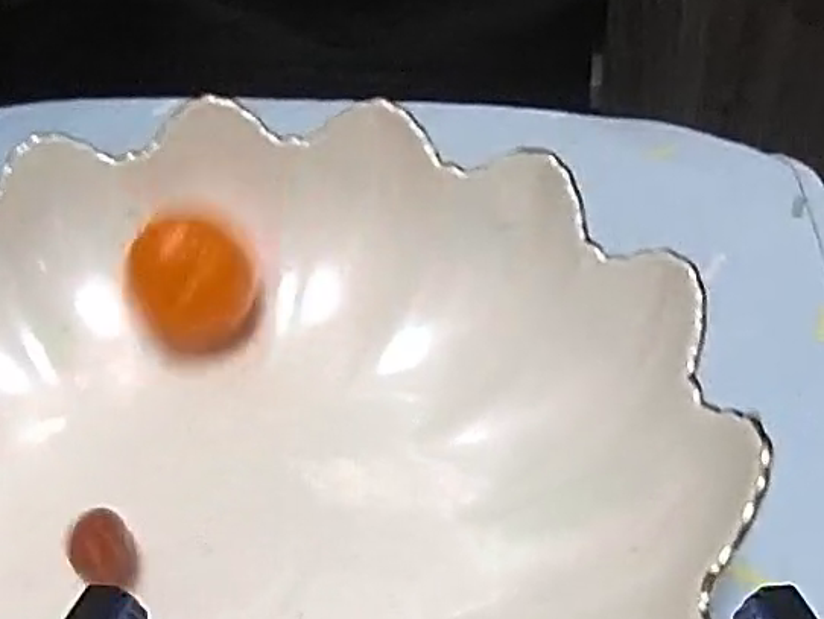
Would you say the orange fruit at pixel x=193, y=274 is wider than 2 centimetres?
yes
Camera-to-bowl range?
26 centimetres
